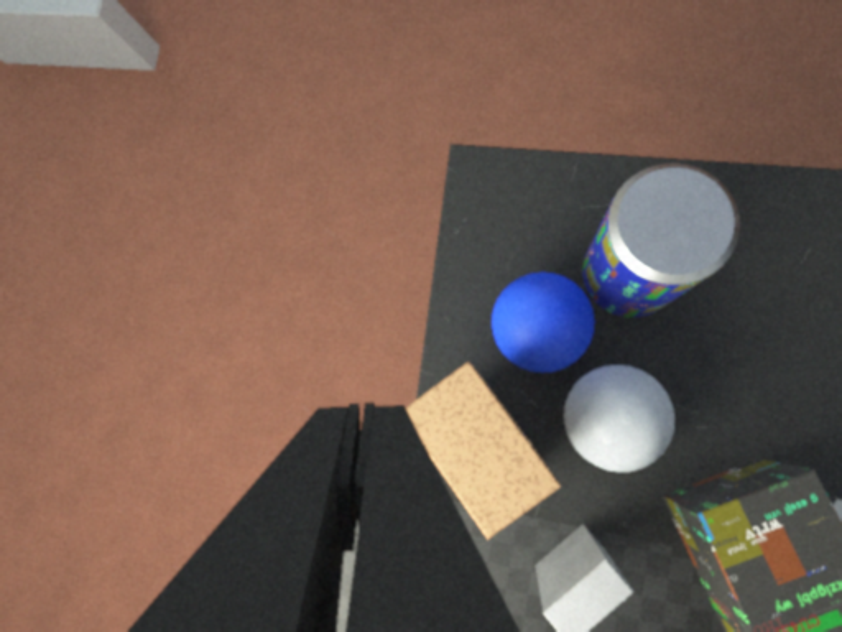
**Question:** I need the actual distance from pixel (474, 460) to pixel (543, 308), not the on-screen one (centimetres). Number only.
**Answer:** 11.9

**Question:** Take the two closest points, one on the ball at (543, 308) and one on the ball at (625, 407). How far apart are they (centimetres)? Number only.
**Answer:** 1.1

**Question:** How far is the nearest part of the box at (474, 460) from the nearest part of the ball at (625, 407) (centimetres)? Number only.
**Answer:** 2.2

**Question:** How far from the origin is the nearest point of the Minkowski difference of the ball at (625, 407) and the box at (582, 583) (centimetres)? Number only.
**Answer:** 4.1

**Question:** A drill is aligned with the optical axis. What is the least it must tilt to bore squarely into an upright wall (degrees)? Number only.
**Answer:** 78

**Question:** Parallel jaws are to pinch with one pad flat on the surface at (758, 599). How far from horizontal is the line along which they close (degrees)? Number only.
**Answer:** 90

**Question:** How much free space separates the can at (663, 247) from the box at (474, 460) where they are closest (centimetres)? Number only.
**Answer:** 9.7

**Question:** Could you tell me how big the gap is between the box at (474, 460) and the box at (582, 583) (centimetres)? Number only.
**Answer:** 4.7

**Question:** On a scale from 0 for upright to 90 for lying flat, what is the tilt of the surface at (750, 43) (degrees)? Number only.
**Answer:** 90

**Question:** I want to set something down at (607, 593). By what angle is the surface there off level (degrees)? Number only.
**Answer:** 0

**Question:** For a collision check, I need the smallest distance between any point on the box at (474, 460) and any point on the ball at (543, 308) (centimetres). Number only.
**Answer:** 2.1

